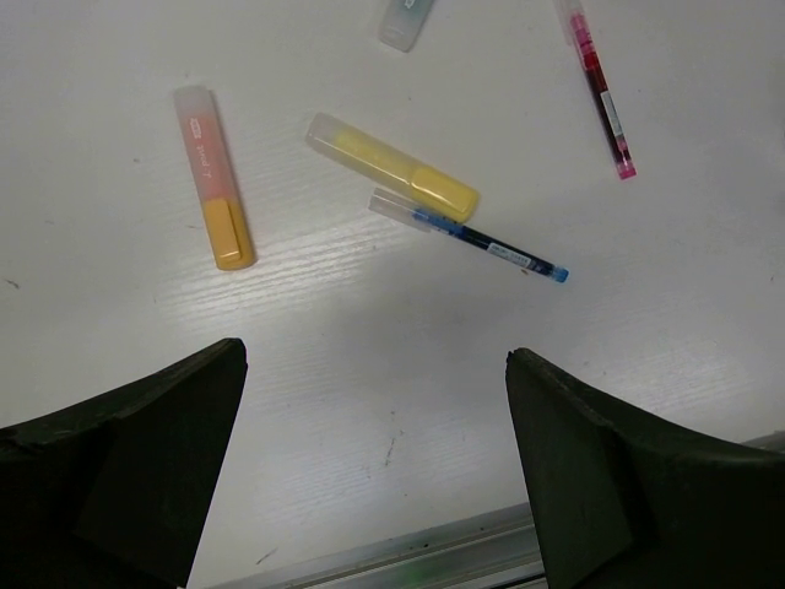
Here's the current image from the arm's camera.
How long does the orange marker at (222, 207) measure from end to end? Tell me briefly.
It's 4.8in long.
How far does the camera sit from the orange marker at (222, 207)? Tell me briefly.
The orange marker at (222, 207) sits about 12.0in away.
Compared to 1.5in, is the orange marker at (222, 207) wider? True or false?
false
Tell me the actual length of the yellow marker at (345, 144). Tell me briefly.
My estimate is 4.6in.
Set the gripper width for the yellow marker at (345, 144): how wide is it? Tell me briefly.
I'd put it at 0.9in.
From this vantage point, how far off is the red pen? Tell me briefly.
Close to 12.4in.
